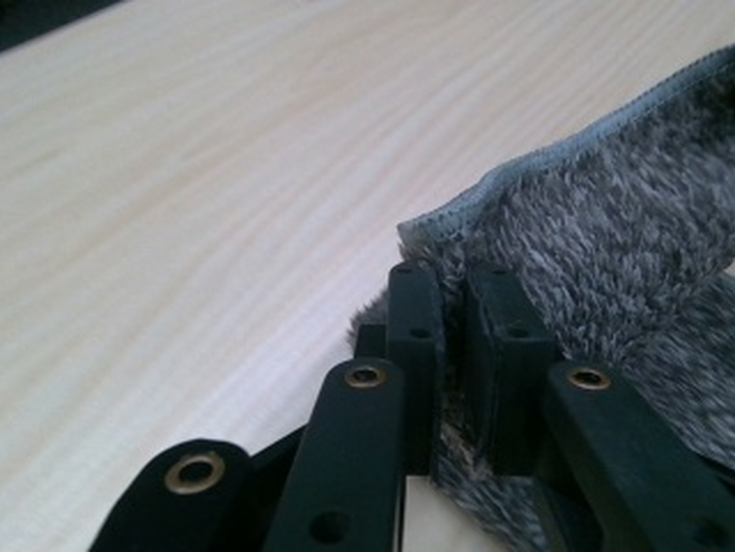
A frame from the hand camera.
**Question:** How far from the camera would you say the bench at column 148, row 208 is (inches)? A rough figure will do. Leave out the unit.
**Answer:** 9

**Question:** Camera-wise, the towel at column 628, row 217 or the surface at column 327, row 77, which is closer?
**Answer:** towel at column 628, row 217

**Question:** How far does the surface at column 458, row 166 lie from the point of view of this shot (inches)? A rough figure will do. Leave out the unit.
**Answer:** 9

**Question:** How much distance separates the camera from the surface at column 285, row 394 (inches)? A rough figure will do. Leave out the unit.
**Answer:** 7

**Question:** Give me the depth of the surface at column 552, row 192. Answer in inches. A rough figure will do. Leave out the unit.
**Answer:** 4

**Question:** Which of these is closer to the viewer: the surface at column 203, row 403 or the surface at column 676, row 247?
**Answer:** surface at column 676, row 247

**Question:** Give me the depth of the surface at column 644, row 116. Answer in inches. A rough figure will do. Leave out the unit.
**Answer:** 4

